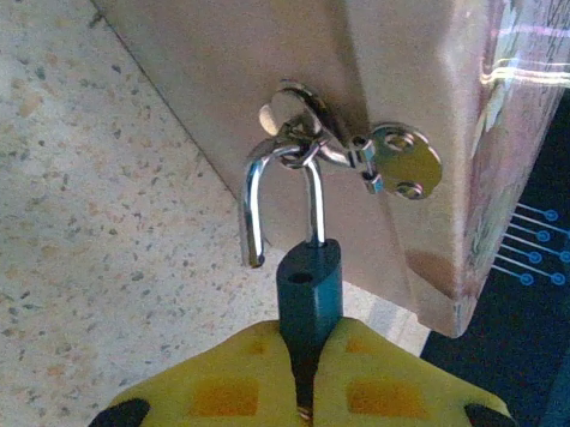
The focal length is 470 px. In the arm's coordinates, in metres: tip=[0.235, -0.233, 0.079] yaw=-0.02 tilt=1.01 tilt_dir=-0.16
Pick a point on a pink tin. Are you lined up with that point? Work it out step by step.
Pink tin: pixel (274, 0)
Going straight down, the gripper lands at: (89, 229)
Error right in the image ≈ 0.008 m
Error up in the image ≈ 0.064 m
Image right, in the arm's axes = (cos(yaw), sin(yaw)) = (cos(-0.02), sin(-0.02)) = (1.000, -0.020)
Image up, in the arm's axes = (-sin(yaw), cos(yaw)) = (0.020, 1.000)
Move = error right × image right + error up × image up = 0.008 × (1.000, -0.020) + 0.064 × (0.020, 1.000) = (0.009, 0.064) m
Target = tip + move = (0.235, -0.233) + (0.009, 0.064) = (0.244, -0.169) m
Length of the move = √(0.009² + 0.064²) = 0.065 m
Lined up (within 0.02 m)? 0.065 ≥ 0.02, so no
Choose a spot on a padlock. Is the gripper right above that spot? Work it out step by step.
Padlock: pixel (311, 277)
Going straight down, the gripper lands at: (89, 229)
Error right in the image ≈ 0.001 m
Error up in the image ≈ 0.020 m (measured parallel to the ground, though from here the point appears below the landing spot)
Image right, in the arm's axes = (cos(yaw), sin(yaw)) = (cos(-0.02), sin(-0.02)) = (1.000, -0.020)
Image up, in the arm's axes = (-sin(yaw), cos(yaw)) = (0.020, 1.000)
Move = error right × image right + error up × image up = 0.001 × (1.000, -0.020) + 0.020 × (0.020, 1.000) = (0.001, 0.020) m
Target = tip + move = (0.235, -0.233) + (0.001, 0.020) = (0.236, -0.213) m
Length of the move = √(0.001² + 0.020²) = 0.02002 m
Lined up (within 0.02 m)? 0.02002 ≥ 0.02, so no
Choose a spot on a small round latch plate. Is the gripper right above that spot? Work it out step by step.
Small round latch plate: pixel (407, 161)
Going straight down, the gripper lands at: (89, 229)
Error right in the image ≈ 0.019 m
Error up in the image ≈ 0.037 m
Image right, in the arm's axes = (cos(yaw), sin(yaw)) = (cos(-0.02), sin(-0.02)) = (1.000, -0.020)
Image up, in the arm's axes = (-sin(yaw), cos(yaw)) = (0.020, 1.000)
Move = error right × image right + error up × image up = 0.019 × (1.000, -0.020) + 0.037 × (0.020, 1.000) = (0.020, 0.037) m
Target = tip + move = (0.235, -0.233) + (0.020, 0.037) = (0.255, -0.196) m
Length of the move = √(0.020² + 0.037²) = 0.042 m
Lined up (within 0.02 m)? 0.042 ≥ 0.02, so no
